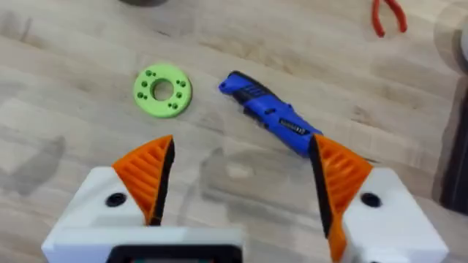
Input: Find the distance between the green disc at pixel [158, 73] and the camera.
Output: The camera is 0.428 m from the green disc at pixel [158, 73].
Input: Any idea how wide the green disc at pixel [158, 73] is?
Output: Maybe 0.091 m.
